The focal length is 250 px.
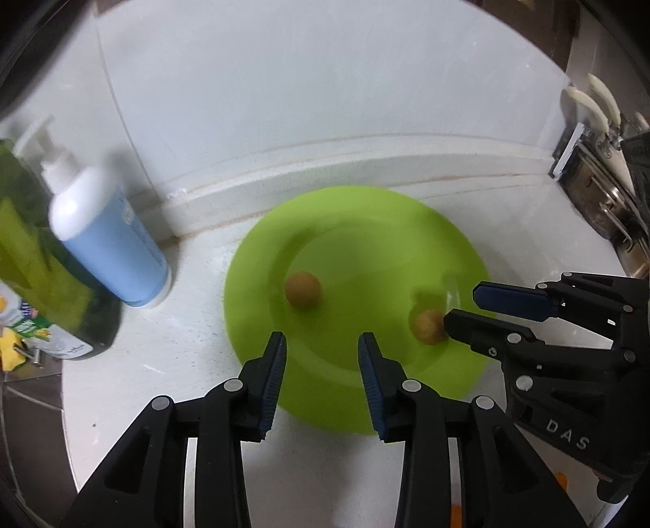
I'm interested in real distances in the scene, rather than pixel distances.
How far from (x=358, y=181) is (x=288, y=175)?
7.8cm

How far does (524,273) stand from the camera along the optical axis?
211mm

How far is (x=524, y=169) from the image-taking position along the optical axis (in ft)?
1.046

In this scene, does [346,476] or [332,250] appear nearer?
[346,476]

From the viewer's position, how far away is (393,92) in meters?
0.186

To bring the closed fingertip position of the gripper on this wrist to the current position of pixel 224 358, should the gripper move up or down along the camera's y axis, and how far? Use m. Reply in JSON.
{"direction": "down", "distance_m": 0.027}

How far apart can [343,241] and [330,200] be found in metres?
0.045

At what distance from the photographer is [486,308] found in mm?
135

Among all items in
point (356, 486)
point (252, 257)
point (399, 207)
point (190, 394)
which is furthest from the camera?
point (399, 207)

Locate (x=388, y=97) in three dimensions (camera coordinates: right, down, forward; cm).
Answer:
(6.5, -17.4, 19.0)

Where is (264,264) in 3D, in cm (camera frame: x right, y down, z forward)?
(-4.6, -0.9, 19.5)

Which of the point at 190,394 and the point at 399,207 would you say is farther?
the point at 399,207

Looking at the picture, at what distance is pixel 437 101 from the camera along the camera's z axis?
0.202 metres

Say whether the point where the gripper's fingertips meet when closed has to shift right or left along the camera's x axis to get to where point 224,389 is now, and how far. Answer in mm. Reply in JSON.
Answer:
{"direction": "left", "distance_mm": 33}

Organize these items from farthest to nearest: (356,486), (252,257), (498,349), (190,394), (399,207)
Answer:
(399,207), (252,257), (190,394), (356,486), (498,349)

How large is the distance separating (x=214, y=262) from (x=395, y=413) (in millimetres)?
200

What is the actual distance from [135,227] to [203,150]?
0.091 metres

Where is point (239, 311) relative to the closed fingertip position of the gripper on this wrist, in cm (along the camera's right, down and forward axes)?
(-5.9, -1.0, 4.0)

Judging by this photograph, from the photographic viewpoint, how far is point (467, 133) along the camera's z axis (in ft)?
0.818

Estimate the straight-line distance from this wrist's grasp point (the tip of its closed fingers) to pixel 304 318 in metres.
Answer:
0.053

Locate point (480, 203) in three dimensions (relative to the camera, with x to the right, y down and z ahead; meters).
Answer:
(0.208, -0.095, 0.269)

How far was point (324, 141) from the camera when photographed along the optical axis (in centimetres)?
21.9

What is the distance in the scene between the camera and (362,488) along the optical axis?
4.72 inches

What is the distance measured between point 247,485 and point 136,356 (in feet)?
0.457

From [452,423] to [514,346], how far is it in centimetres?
4.6

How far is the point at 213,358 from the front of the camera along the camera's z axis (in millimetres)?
170

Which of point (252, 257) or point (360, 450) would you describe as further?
point (252, 257)
